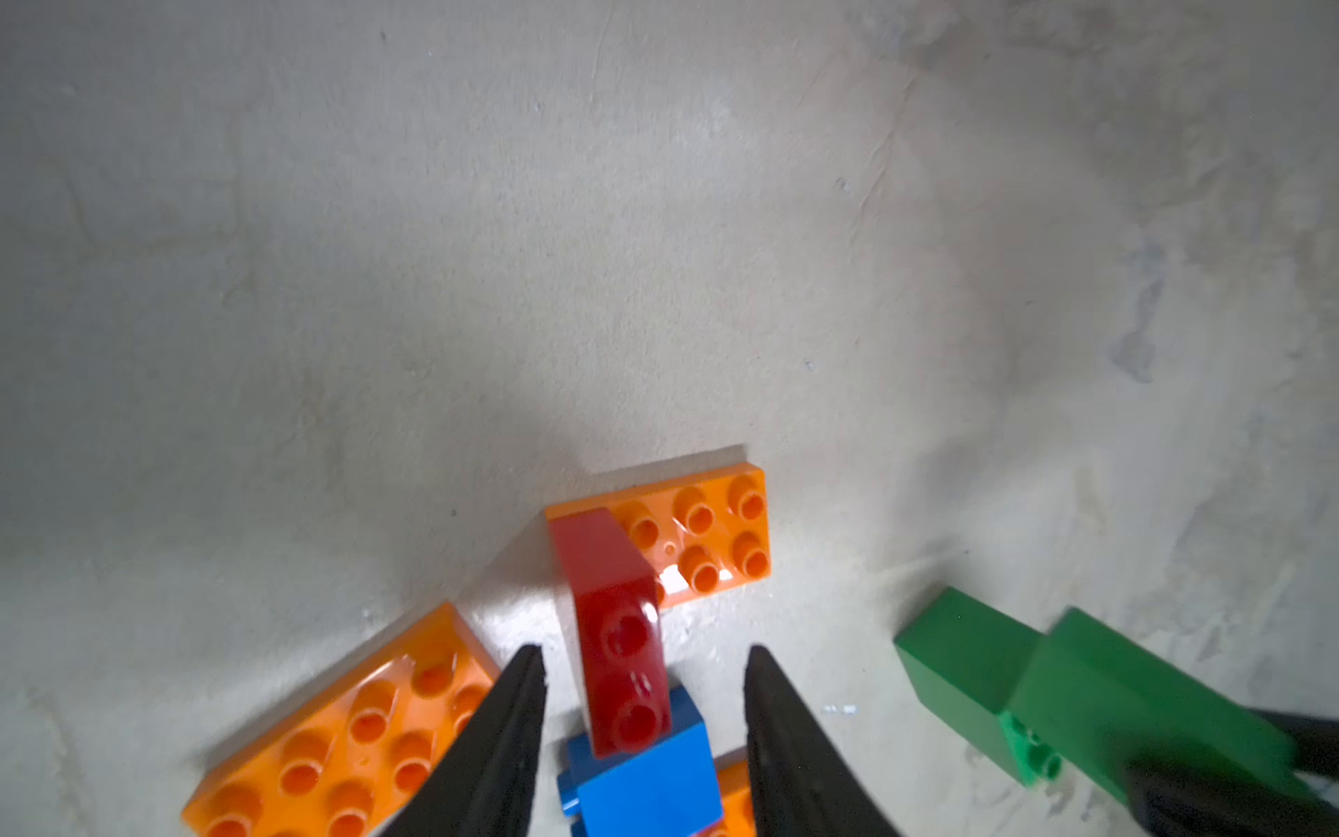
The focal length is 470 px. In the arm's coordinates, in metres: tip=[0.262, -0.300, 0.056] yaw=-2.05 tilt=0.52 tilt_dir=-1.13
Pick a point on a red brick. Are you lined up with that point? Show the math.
Red brick: pixel (616, 622)
Spot straight below the gripper: (648, 671)
Offset right in the picture: about -0.010 m
Offset up in the picture: about 0.016 m
Picture right, in the arm's axes = (cos(yaw), sin(yaw)) = (cos(-2.05), sin(-2.05)) = (-0.461, -0.887)
Picture up, in the arm's axes = (-sin(yaw), cos(yaw)) = (0.887, -0.461)
Move = offset right * picture right + offset up * picture up = -0.010 * (-0.461, -0.887) + 0.016 * (0.887, -0.461) = (0.019, 0.001) m
New position = tip + move = (0.262, -0.300) + (0.019, 0.001) = (0.281, -0.299) m
Length of the move = sqrt(0.019^2 + 0.001^2) = 0.019 m
Lined up (within 0.02 m)? 0.019 < 0.02, so yes
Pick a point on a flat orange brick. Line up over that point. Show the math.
Flat orange brick: pixel (711, 530)
Spot straight below the gripper: (648, 671)
Offset right in the picture: about 0.028 m
Offset up in the picture: about 0.017 m
Picture right, in the arm's axes = (cos(yaw), sin(yaw)) = (cos(-2.05), sin(-2.05)) = (-0.461, -0.887)
Picture up, in the arm's axes = (-sin(yaw), cos(yaw)) = (0.887, -0.461)
Move = offset right * picture right + offset up * picture up = 0.028 * (-0.461, -0.887) + 0.017 * (0.887, -0.461) = (0.002, -0.033) m
New position = tip + move = (0.262, -0.300) + (0.002, -0.033) = (0.264, -0.333) m
Length of the move = sqrt(0.002^2 + (-0.033)^2) = 0.033 m
Lined up to begin with (within 0.02 m)? 0.033 >= 0.02, so no
